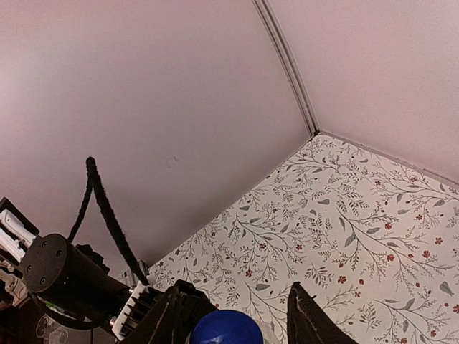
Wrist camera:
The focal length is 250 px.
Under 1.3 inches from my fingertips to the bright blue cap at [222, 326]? Yes.
